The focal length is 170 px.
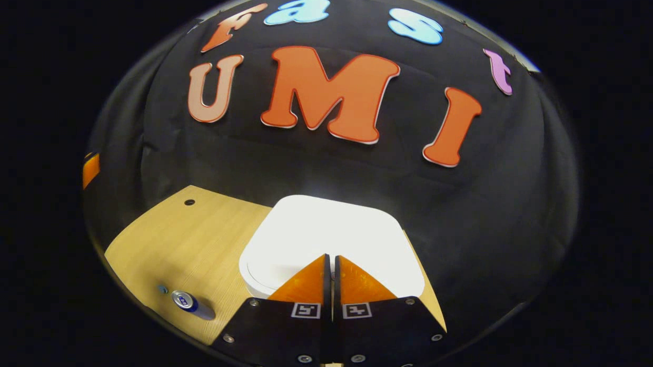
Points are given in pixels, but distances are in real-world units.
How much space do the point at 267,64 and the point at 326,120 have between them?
0.885 feet

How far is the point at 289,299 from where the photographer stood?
2.91 inches

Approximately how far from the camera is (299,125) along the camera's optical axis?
1.483 feet

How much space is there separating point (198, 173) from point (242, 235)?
0.425 metres

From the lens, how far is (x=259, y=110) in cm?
43.4

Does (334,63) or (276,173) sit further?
(276,173)

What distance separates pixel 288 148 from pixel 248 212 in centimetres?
34.0

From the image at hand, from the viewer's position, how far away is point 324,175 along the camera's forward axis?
0.542m

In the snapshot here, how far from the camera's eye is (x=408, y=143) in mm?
445

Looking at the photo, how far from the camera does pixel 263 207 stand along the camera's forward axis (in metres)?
0.668

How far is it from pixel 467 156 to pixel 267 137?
2.205 feet

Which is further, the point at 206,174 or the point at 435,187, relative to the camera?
the point at 206,174

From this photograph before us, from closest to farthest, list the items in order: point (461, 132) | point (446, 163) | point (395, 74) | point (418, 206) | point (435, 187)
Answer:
point (395, 74), point (461, 132), point (446, 163), point (435, 187), point (418, 206)

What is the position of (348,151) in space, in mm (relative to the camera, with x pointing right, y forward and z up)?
(63, 483, 107)

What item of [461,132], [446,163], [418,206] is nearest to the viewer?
[461,132]

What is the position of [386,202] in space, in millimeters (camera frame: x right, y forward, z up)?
(218, 582, -78)

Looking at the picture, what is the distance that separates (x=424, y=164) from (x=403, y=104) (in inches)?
8.83

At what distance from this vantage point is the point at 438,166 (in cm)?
46.9

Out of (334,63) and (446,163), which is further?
(446,163)

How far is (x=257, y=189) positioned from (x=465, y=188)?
82.1 centimetres

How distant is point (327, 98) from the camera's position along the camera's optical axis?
0.395 metres

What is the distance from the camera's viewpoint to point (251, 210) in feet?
2.083

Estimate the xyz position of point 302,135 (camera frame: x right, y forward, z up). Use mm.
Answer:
(-71, 471, 157)
